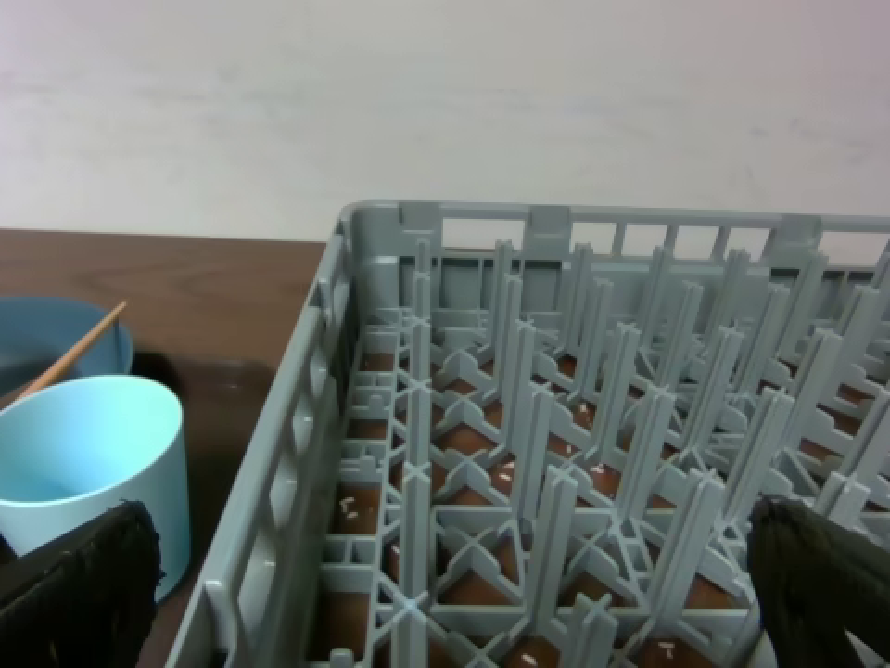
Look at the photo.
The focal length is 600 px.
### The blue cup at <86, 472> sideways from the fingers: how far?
left by 15.8 cm

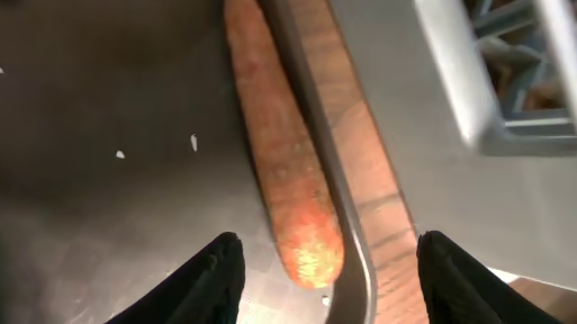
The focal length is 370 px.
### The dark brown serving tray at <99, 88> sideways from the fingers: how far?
left by 8.8 cm

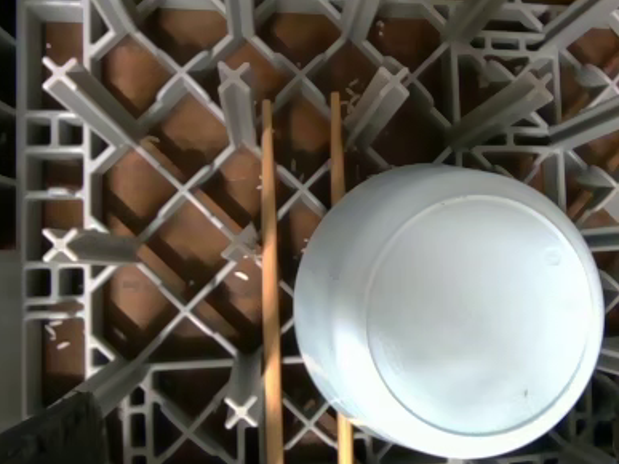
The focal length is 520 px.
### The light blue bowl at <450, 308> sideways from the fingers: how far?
right by 3.3 cm

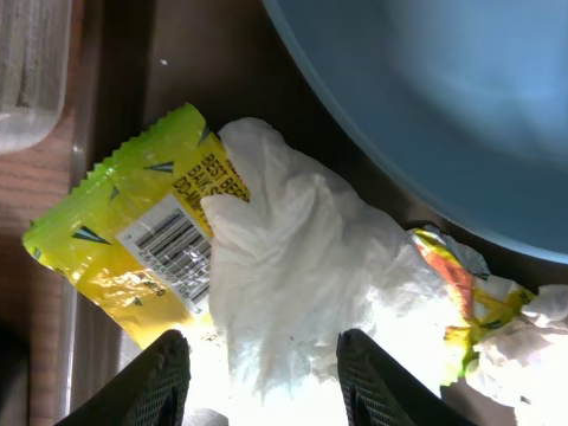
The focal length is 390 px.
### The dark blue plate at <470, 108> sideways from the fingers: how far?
right by 6.9 cm

